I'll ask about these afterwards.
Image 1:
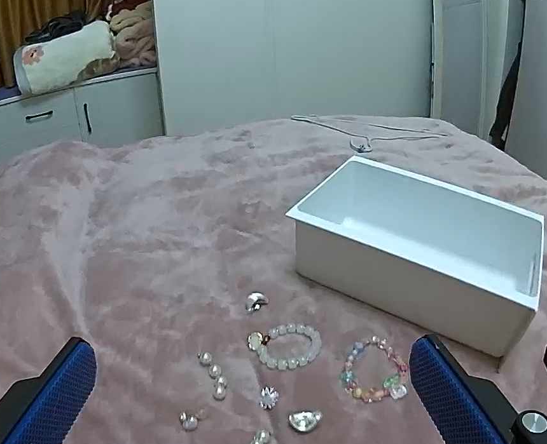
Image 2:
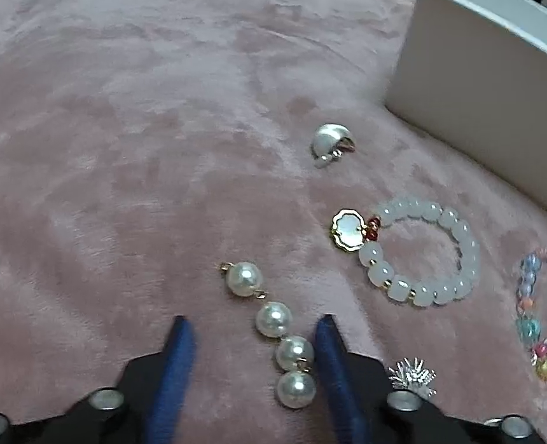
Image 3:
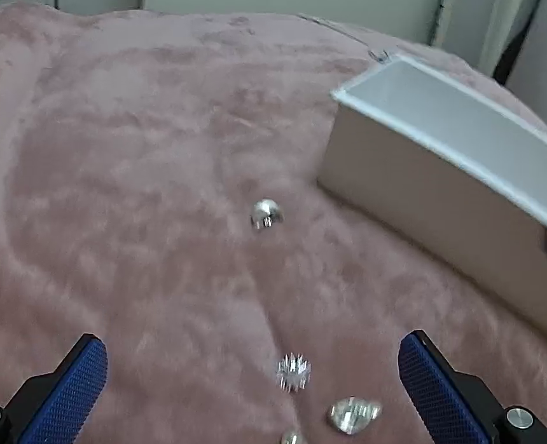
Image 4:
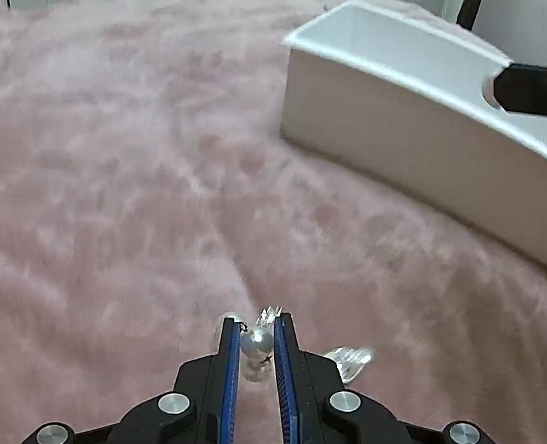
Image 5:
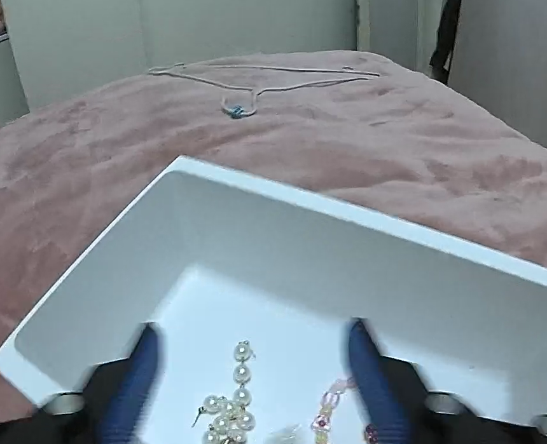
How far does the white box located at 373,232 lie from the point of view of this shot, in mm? 218 mm
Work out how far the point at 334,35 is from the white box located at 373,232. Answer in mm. 1399 mm
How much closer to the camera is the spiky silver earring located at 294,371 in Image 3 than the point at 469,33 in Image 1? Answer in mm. 1385 mm
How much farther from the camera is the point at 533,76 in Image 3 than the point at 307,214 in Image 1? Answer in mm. 1057 mm
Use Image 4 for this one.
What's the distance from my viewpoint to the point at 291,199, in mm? 279 mm
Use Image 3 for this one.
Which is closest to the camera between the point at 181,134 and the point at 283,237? the point at 283,237
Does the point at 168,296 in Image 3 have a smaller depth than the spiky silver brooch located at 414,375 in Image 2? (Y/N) N
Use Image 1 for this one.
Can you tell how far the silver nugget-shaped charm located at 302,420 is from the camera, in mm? 311 mm
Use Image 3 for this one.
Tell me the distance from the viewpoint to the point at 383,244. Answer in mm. 314 mm
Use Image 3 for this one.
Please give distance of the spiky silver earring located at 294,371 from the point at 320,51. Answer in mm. 522 mm
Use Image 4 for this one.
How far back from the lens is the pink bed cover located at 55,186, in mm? 224 mm
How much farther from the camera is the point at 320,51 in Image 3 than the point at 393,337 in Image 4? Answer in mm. 373 mm
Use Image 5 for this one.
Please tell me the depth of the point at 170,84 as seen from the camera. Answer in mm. 573 mm
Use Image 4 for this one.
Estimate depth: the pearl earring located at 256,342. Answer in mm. 115 mm
